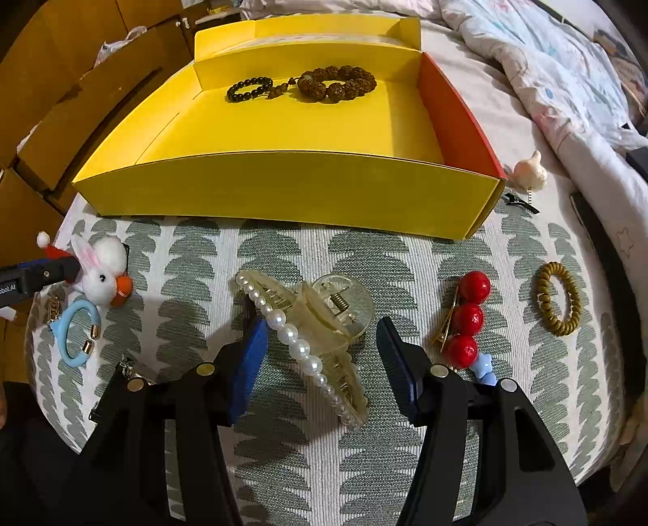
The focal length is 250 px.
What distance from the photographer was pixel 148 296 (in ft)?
0.53

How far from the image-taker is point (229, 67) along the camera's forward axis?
268 millimetres

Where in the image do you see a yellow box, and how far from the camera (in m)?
(284, 190), 0.133 m

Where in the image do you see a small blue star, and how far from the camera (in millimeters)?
(484, 366), 114 millimeters

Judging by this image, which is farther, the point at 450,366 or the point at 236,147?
the point at 236,147

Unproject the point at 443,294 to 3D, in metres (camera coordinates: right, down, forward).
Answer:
(0.075, 0.021, 0.137)

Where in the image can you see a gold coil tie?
[559, 297]

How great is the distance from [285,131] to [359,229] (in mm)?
123

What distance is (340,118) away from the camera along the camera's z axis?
0.21m

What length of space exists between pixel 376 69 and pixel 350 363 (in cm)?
33.5

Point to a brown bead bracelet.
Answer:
(338, 83)

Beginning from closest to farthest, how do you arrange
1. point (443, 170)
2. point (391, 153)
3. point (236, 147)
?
1. point (443, 170)
2. point (391, 153)
3. point (236, 147)

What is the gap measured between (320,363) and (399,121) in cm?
21.8

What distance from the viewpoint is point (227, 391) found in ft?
0.23

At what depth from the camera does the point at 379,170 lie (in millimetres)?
110

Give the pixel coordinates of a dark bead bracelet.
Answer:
(249, 88)

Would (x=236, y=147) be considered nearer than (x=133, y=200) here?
No

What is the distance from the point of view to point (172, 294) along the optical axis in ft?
0.53

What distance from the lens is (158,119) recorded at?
23.8 centimetres

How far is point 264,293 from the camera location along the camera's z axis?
5.31 inches

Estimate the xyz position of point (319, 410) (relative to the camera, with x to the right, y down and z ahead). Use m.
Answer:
(0.000, 0.085, 0.123)

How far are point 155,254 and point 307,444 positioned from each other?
18.2 centimetres

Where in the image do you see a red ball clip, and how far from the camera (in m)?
[466, 320], 0.117 m
